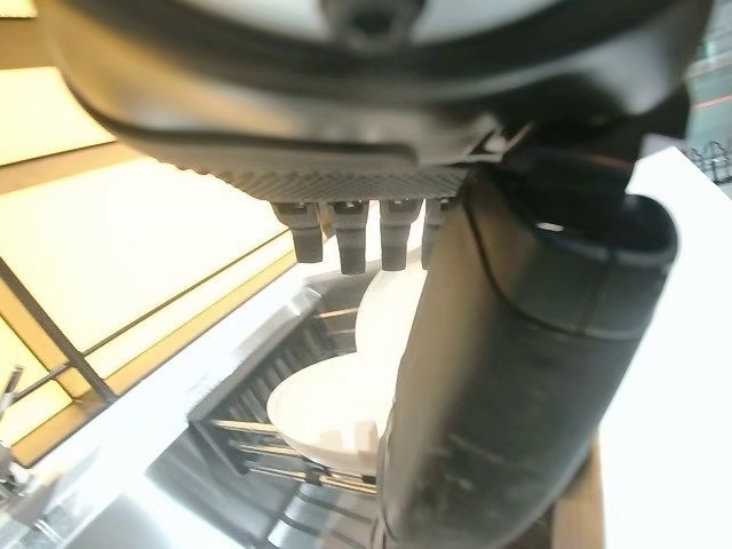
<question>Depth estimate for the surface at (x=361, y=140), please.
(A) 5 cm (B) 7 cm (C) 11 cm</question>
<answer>A</answer>
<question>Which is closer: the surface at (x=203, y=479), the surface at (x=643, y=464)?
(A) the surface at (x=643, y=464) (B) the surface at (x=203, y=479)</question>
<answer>A</answer>
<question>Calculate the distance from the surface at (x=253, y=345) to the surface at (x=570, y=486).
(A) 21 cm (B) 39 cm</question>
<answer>B</answer>
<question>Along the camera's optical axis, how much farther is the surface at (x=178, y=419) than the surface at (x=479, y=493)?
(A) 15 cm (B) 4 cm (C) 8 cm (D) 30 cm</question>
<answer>D</answer>
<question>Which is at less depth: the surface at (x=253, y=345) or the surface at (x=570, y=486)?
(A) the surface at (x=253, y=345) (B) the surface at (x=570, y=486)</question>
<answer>B</answer>
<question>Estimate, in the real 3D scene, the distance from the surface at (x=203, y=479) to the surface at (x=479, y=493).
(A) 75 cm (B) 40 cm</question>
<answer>B</answer>
